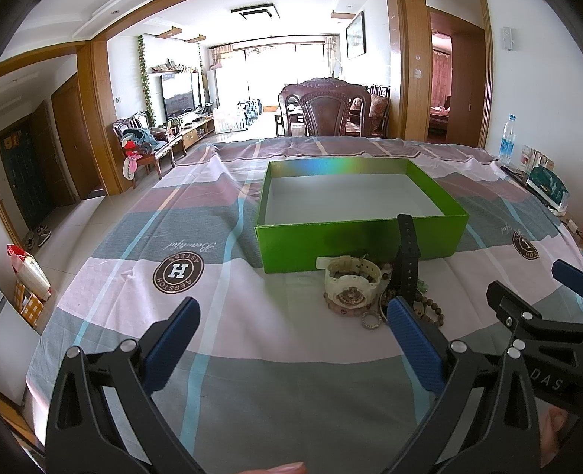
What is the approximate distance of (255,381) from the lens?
177 mm

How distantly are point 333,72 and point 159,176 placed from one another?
15.172 ft

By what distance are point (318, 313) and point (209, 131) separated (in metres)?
4.985

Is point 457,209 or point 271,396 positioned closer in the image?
point 271,396

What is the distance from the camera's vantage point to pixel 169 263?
0.308m

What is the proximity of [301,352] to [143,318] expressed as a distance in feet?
0.645

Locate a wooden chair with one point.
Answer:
[324, 107]

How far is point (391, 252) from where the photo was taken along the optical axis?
0.871 ft

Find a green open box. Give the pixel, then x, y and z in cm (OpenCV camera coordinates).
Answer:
[360, 244], at (8.0, 0.9, 25.5)

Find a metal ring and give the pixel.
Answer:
[370,319]

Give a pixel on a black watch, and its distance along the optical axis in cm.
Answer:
(405, 257), 19.9 cm

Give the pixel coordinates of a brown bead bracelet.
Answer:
(431, 313)

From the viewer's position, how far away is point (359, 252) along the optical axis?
0.263m

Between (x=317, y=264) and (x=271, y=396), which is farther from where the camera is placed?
(x=317, y=264)

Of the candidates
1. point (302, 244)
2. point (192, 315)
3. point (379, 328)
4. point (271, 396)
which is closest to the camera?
point (192, 315)

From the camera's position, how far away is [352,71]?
139.54 inches

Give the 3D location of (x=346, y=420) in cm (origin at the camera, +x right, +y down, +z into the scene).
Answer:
(4.6, 15.5, 14.2)

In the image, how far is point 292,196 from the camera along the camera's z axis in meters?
0.425

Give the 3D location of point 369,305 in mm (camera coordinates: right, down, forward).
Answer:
(84, 74, 229)

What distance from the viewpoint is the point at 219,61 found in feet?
13.818

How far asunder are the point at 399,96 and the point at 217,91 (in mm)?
4635

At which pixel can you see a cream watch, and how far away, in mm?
(349, 281), 216 mm

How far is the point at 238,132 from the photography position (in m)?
4.224
